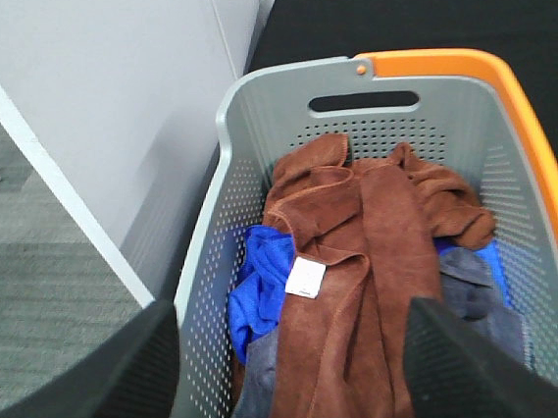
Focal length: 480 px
After spinning the image half a turn, is the towel at x=366, y=288 on the left-hand side?
A. yes
B. no
-> A. yes
If the goal is to get the grey cloth at x=468, y=288 nearer the photo's vertical midline, should I tap its left or right side?
A. right
B. left
-> A. right
Which half of the picture would contain the part of the towel at x=366, y=288, right or left, after a flip that keeps the left and right edges where they are?
A. left
B. right
-> B. right
